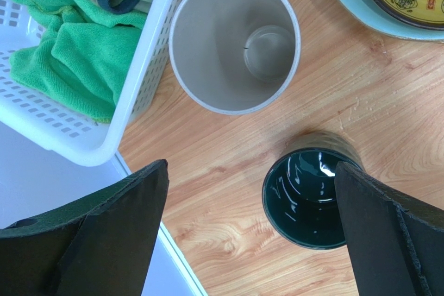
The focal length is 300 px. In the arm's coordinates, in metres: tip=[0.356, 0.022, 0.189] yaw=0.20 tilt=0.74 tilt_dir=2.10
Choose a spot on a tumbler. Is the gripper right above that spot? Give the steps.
Tumbler: pixel (234, 42)
Where the gripper would land: (299, 121)
Error right in the picture ≈ -0.062 m
Error up in the picture ≈ 0.079 m
Picture right, in the arm's axes = (cos(yaw), sin(yaw)) = (cos(0.20), sin(0.20)) = (0.980, 0.199)
Picture up, in the arm's axes = (-sin(yaw), cos(yaw)) = (-0.199, 0.980)
Move = error right · picture right + error up · picture up = -0.062 · (0.980, 0.199) + 0.079 · (-0.199, 0.980) = (-0.076, 0.065) m
Goal = tip + move = (0.356, 0.022) + (-0.076, 0.065) = (0.280, 0.087) m
Length of the move = √((-0.076)² + 0.065²) = 0.100 m
Lined up (within 0.02 m)? 0.100 ≥ 0.02, so no
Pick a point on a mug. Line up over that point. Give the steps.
Mug: pixel (307, 198)
Where the gripper would land: (299, 121)
Error right in the picture ≈ 0.013 m
Error up in the picture ≈ -0.080 m
Picture right, in the arm's axes = (cos(yaw), sin(yaw)) = (cos(0.20), sin(0.20)) = (0.980, 0.199)
Picture up, in the arm's axes = (-sin(yaw), cos(yaw)) = (-0.199, 0.980)
Move = error right · picture right + error up · picture up = 0.013 · (0.980, 0.199) + (-0.080) · (-0.199, 0.980) = (0.029, -0.076) m
Goal = tip + move = (0.356, 0.022) + (0.029, -0.076) = (0.385, -0.054) m
Length of the move = √(0.029² + (-0.076)²) = 0.081 m
Lined up already (within 0.02 m)? 0.081 ≥ 0.02, so no
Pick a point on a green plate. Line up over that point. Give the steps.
Green plate: pixel (355, 4)
Where the gripper would land: (299, 121)
Error right in the picture ≈ 0.047 m
Error up in the picture ≈ 0.106 m
Picture right, in the arm's axes = (cos(yaw), sin(yaw)) = (cos(0.20), sin(0.20)) = (0.980, 0.199)
Picture up, in the arm's axes = (-sin(yaw), cos(yaw)) = (-0.199, 0.980)
Move = error right · picture right + error up · picture up = 0.047 · (0.980, 0.199) + 0.106 · (-0.199, 0.980) = (0.025, 0.113) m
Goal = tip + move = (0.356, 0.022) + (0.025, 0.113) = (0.381, 0.135) m
Length of the move = √(0.025² + 0.113²) = 0.116 m
Lined up already (within 0.02 m)? 0.116 ≥ 0.02, so no
